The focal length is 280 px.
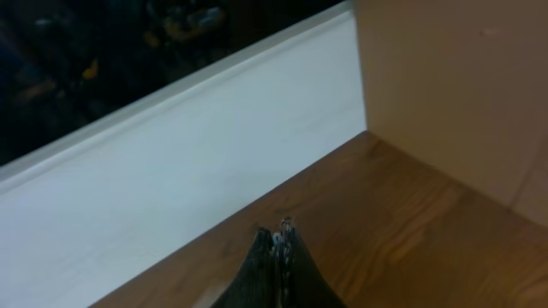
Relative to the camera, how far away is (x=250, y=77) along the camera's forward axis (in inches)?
23.91

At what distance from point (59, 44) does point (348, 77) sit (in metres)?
0.642

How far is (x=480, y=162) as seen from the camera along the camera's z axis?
23.02 inches

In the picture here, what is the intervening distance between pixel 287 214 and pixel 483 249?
0.416 meters

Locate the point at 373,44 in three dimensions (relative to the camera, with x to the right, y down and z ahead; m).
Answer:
(0.245, -0.260, 0.661)

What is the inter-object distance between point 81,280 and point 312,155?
0.645m

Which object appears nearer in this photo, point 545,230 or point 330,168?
point 545,230

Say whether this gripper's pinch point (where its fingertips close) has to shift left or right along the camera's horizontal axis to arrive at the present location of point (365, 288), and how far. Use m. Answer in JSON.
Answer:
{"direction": "right", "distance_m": 0.184}

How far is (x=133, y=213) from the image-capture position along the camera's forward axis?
0.614 m

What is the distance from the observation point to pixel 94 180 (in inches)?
21.40

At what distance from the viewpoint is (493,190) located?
59.5 cm

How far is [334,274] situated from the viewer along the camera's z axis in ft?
1.891

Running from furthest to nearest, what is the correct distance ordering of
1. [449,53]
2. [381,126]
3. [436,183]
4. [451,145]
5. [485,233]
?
[381,126] > [436,183] > [451,145] > [485,233] > [449,53]

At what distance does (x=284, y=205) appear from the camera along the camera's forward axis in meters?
0.744

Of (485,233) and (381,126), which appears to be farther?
(381,126)

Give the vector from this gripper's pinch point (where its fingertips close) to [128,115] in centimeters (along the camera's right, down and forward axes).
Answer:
(-27.3, -10.5, 43.3)

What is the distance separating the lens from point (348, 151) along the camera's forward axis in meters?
0.831

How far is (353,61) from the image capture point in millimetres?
726

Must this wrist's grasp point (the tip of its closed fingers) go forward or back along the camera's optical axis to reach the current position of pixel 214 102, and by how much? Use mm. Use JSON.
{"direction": "forward", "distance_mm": 497}

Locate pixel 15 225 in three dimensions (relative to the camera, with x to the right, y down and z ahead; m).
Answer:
(-0.473, 0.135, 0.510)

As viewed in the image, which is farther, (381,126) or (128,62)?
(381,126)

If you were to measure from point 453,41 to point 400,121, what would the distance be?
0.260 m

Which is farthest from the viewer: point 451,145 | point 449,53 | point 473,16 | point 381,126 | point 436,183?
point 381,126

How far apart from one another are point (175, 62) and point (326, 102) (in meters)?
0.391

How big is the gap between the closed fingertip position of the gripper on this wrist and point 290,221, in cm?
62.6

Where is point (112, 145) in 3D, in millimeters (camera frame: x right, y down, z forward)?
(-305, -15, 531)

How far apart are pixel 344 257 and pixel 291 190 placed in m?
0.240
